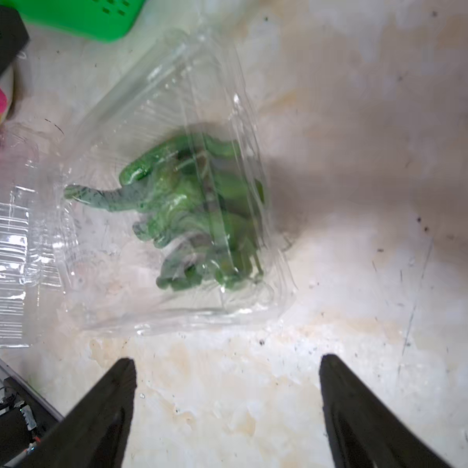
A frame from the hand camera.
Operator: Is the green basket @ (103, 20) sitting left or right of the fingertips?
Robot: Left
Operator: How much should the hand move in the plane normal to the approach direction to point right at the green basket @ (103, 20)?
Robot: 3.8in to the left and 5.3in up
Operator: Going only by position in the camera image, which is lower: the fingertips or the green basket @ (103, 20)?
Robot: The fingertips
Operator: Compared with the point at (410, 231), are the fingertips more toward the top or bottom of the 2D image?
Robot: Bottom
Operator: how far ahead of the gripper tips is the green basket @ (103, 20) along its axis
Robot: ~7.5in
